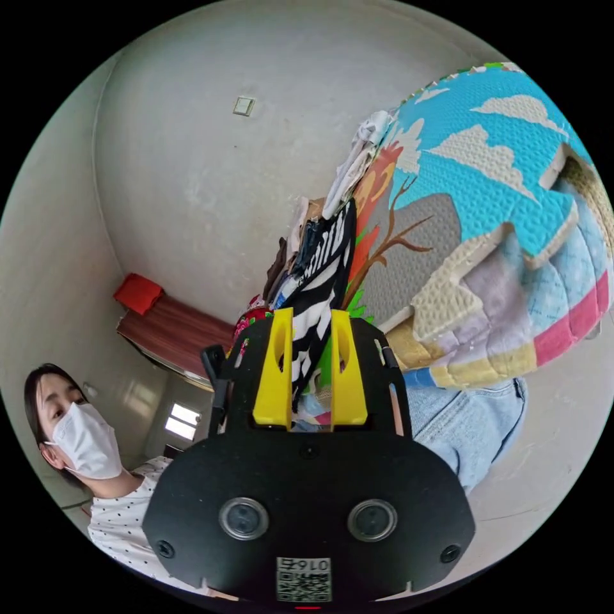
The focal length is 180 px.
Query: From where this photo was taken, how far away is pixel (x=208, y=231)?
Result: approximately 123.7cm
Query: dist pixel (x=282, y=261) to pixel (x=259, y=403)?
Result: approximately 108.3cm
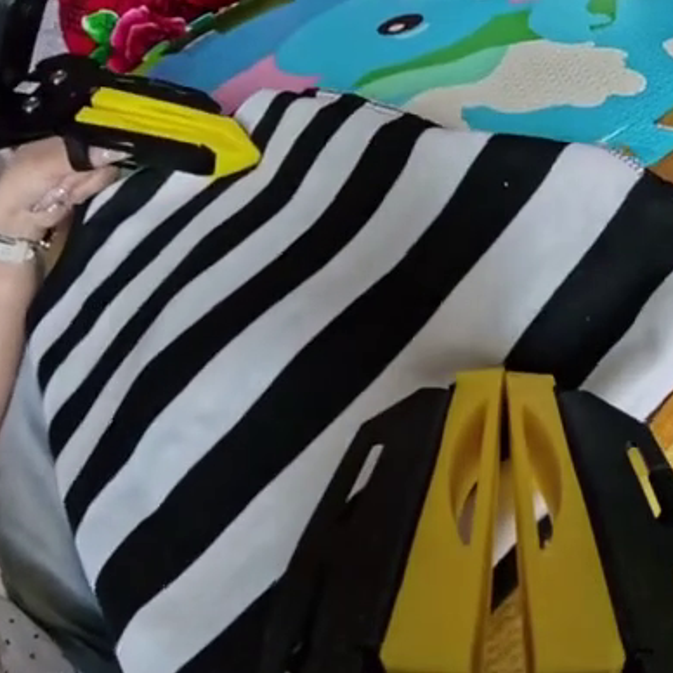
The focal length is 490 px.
Query: From where this photo was taken, how far away is pixel (x=569, y=625)?
Result: approximately 5.4cm
Query: dist pixel (x=658, y=101) to pixel (x=663, y=427)?
Result: approximately 26.5cm
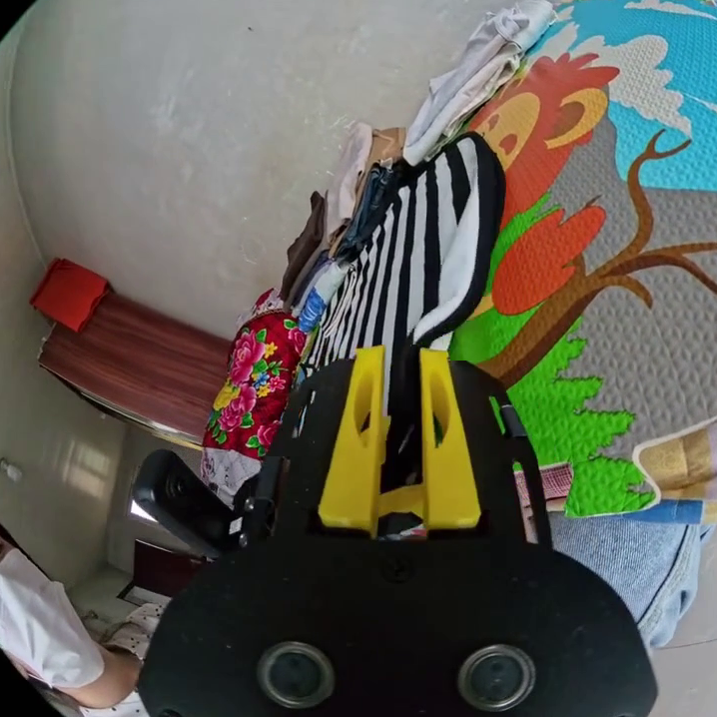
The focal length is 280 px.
Query: From where this photo was taken, how far away is pixel (x=222, y=333)?
Result: approximately 197.2cm
Query: dist pixel (x=186, y=316) to pixel (x=591, y=414)?
Result: approximately 224.2cm
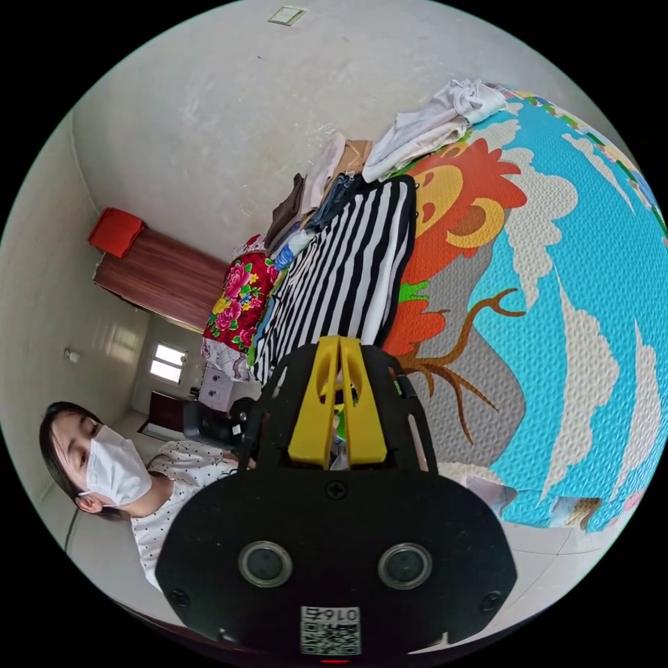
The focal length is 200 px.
Query: From where this photo was taken, how far away is pixel (x=503, y=362)?
Result: approximately 13.3cm
Query: dist pixel (x=254, y=177) to pixel (x=161, y=362)?
Result: approximately 449.9cm
